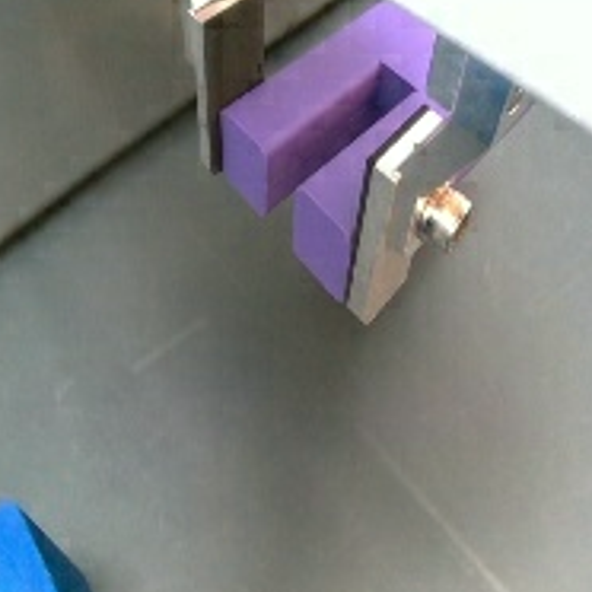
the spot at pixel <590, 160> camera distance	23.6cm
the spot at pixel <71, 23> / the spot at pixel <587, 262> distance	21.9cm
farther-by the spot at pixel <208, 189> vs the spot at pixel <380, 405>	3.9cm
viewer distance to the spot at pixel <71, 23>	19.2cm
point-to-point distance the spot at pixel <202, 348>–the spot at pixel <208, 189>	5.9cm
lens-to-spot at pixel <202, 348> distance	17.7cm
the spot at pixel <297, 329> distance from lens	18.4cm
